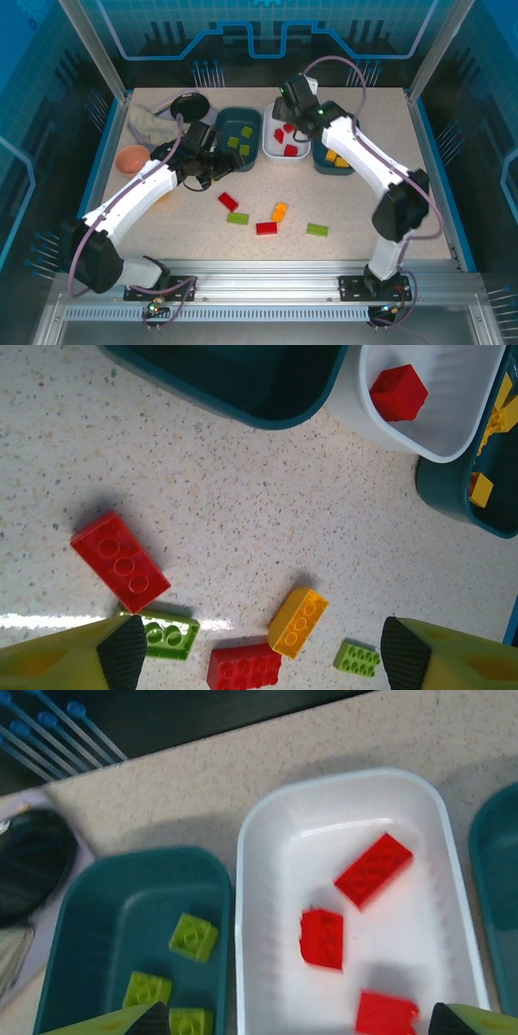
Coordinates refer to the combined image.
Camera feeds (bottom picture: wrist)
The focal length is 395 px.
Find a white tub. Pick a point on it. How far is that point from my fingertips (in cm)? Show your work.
Where the fingertips would meet: pixel (298, 1024), depth: about 9.3 cm
White tub: pixel (412, 945), depth: about 32.1 cm
Forward = object depth - fingertip depth = 32.1 - 9.3 = 22.8 cm
Right of the fingertips: about 9.5 cm
Down from the fingertips: about 2.1 cm
Distance = sqrt(forward^2 + right^2 + down^2) = sqrt(22.8^2 + 9.5^2 + 2.1^2) = 24.8 cm
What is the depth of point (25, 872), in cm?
45.4
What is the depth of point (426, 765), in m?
0.38
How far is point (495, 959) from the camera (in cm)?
24.4
